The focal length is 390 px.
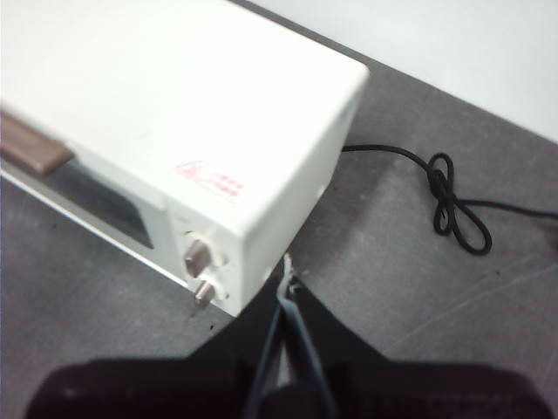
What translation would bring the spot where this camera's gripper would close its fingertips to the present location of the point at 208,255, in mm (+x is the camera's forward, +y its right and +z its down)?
(145, -55, 8)

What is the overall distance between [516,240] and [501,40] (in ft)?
0.93

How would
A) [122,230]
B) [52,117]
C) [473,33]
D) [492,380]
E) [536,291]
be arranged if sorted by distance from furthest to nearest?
[473,33] > [536,291] > [122,230] > [52,117] > [492,380]

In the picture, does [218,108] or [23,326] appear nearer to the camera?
[218,108]

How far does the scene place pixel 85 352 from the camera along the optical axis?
1.250 feet

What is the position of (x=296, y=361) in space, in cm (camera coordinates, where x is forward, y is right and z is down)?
(10.4, 0.3, 4.0)

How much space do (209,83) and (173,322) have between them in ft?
0.80

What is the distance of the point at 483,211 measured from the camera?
53.3 centimetres

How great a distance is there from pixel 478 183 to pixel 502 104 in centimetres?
16.6

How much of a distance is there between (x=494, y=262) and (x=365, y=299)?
181 millimetres

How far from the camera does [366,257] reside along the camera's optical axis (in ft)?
1.56

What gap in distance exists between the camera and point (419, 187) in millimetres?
543

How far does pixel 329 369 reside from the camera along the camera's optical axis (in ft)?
0.24

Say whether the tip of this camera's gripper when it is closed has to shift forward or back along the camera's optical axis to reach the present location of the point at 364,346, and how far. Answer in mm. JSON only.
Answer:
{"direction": "back", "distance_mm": 48}

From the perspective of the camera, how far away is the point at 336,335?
8.9 centimetres

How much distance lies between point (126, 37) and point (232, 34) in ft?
0.28

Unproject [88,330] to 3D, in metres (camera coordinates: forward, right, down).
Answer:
(0.392, -0.196, 0.121)

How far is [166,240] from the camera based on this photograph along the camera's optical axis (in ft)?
1.05

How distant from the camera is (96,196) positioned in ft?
1.07

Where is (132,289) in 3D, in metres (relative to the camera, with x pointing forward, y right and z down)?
(0.419, -0.163, 0.086)

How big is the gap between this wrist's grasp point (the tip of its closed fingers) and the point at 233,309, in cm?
24.8

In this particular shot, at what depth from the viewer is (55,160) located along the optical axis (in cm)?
26.9

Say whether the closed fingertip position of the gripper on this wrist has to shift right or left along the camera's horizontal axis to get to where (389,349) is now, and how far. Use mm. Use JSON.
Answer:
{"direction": "right", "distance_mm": 110}

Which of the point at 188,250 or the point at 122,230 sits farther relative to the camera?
the point at 122,230

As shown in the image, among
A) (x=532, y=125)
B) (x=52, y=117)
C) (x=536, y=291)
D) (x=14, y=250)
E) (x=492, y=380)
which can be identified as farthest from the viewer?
(x=532, y=125)

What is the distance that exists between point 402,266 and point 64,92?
38.6 centimetres

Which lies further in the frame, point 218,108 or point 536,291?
point 536,291
